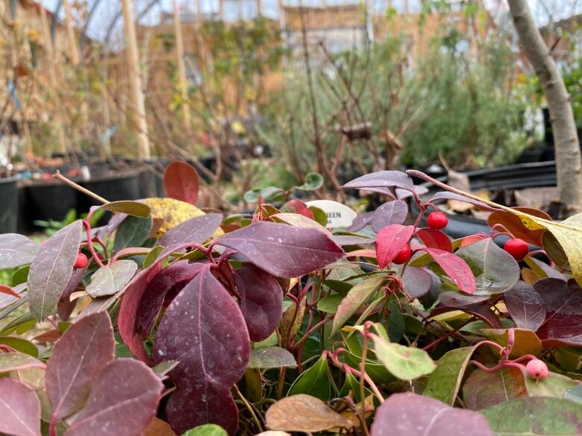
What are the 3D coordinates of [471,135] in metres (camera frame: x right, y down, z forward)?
(1.34, -0.61, 3.77)

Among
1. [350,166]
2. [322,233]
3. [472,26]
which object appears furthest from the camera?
[472,26]

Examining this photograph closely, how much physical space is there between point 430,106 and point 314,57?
1544 millimetres

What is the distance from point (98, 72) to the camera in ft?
15.8

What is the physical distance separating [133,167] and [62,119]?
2.43 ft

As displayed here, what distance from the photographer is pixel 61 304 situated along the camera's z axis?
1.80 feet

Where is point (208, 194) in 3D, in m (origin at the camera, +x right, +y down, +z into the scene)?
(-0.34, -0.10, 2.12)

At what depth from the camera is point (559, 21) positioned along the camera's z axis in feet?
7.52

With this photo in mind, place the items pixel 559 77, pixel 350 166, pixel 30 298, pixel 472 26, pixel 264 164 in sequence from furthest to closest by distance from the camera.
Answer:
pixel 472 26, pixel 264 164, pixel 350 166, pixel 559 77, pixel 30 298

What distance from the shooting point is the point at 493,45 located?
15.1 ft

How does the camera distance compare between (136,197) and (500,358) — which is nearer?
(500,358)

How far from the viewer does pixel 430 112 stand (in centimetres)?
359

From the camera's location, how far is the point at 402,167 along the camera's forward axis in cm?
331

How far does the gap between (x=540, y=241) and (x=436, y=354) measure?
0.58ft

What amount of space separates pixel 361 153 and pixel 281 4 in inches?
168

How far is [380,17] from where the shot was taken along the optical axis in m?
4.20

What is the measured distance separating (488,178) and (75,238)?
1.63 metres

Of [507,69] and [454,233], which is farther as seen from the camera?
[507,69]

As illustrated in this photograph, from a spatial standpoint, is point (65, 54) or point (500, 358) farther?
point (65, 54)

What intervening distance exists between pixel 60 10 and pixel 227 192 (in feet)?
21.9

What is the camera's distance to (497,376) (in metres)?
0.39

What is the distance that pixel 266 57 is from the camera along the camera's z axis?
905 centimetres

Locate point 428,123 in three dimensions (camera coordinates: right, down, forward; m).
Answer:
(1.04, -0.71, 3.84)
